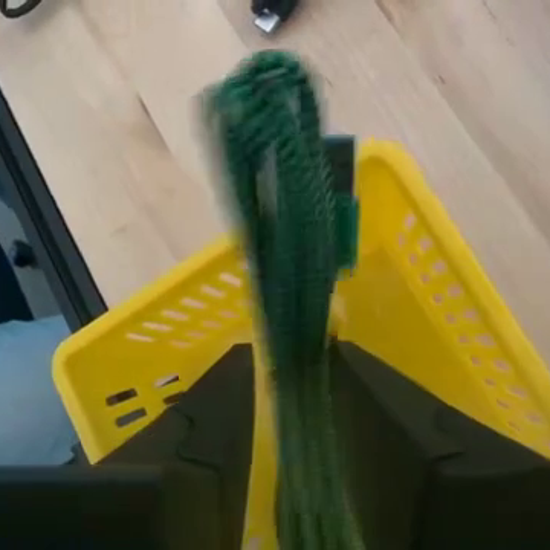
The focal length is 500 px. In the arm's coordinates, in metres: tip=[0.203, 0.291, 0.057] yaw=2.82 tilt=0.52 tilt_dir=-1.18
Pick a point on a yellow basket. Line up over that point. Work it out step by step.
Yellow basket: pixel (420, 310)
Going straight down, the gripper lands at: (296, 363)
Gap right in the picture ≈ 0.024 m
Gap up in the picture ≈ 0.010 m
Picture right, in the arm's axes = (cos(yaw), sin(yaw)) = (cos(2.82), sin(2.82)) = (-0.949, 0.316)
Picture up, in the arm's axes = (-sin(yaw), cos(yaw)) = (-0.316, -0.949)
Move = gap right × picture right + gap up × picture up = 0.024 × (-0.949, 0.316) + 0.010 × (-0.316, -0.949) = (-0.026, -0.002) m
Target = tip + move = (0.203, 0.291) + (-0.026, -0.002) = (0.177, 0.289) m
Length of the move = √((-0.026)² + (-0.002)²) = 0.026 m
Lined up before moving (within 0.02 m)? 0.026 ≥ 0.02, so no
